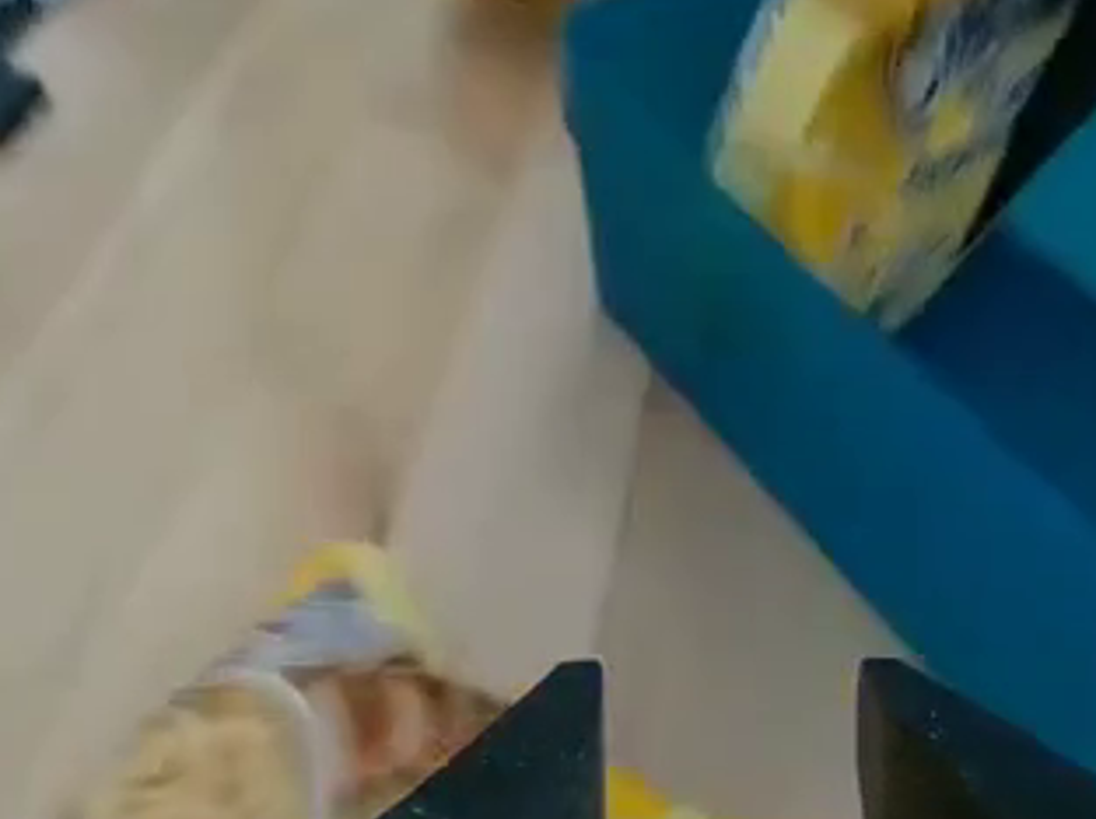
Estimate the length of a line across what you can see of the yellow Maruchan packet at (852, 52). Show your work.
Real size ≈ 4.9 cm
Edges: (763, 8), (1008, 129)
Apparent size = √((1008 - 763)² + (129 - 8)²) = 273 px
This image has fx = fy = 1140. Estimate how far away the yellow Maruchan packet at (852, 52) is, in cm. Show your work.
Depth = focal length × real size / apparent size = 1140 × 4.9 / 273 = 20.5 cm
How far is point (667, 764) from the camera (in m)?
0.202
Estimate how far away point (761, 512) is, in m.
0.236
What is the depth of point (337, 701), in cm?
16.6
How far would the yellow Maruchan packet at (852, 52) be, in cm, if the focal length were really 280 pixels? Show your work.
Depth = focal length × real size / apparent size = 280 × 4.9 / 273 = 5.0 cm
